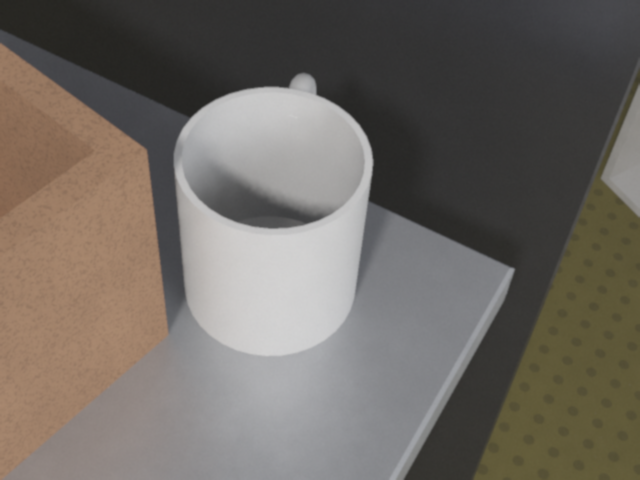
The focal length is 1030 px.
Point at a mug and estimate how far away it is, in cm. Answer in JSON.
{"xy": [271, 185], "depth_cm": 47.3}
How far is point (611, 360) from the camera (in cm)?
152.6
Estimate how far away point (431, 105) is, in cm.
56.6
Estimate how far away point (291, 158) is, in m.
0.457
